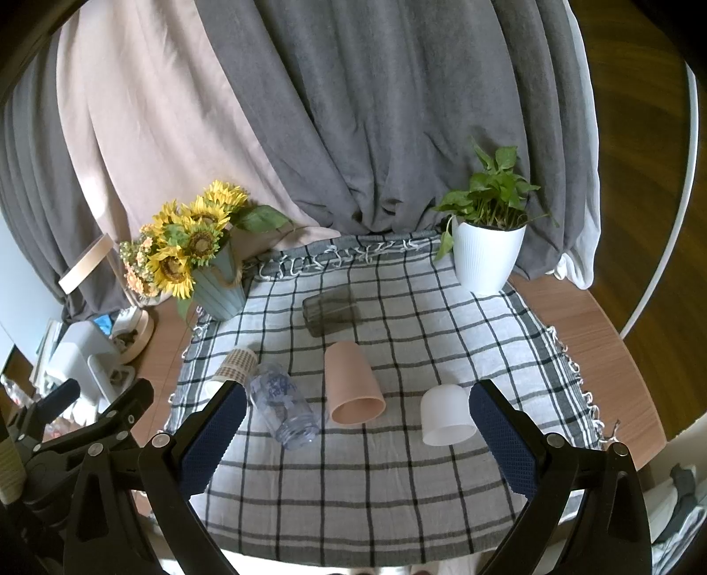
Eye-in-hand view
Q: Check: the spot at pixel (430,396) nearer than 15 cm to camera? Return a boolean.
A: False
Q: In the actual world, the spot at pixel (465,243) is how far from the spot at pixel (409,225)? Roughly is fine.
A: Roughly 0.18 m in a straight line.
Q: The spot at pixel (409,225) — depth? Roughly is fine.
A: Depth: 0.59 m.
